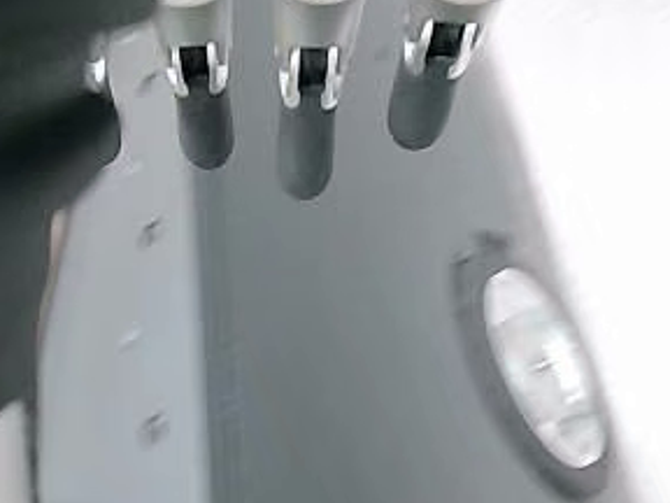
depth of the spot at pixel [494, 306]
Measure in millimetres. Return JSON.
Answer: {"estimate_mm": 559}
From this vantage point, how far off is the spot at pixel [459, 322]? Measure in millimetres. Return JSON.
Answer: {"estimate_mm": 492}
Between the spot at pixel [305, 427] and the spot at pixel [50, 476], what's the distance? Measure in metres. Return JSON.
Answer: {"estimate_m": 0.113}
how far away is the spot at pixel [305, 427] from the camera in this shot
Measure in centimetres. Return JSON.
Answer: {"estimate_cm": 29.8}
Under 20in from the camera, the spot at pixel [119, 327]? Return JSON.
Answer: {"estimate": true}
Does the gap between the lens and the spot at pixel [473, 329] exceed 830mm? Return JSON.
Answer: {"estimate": false}
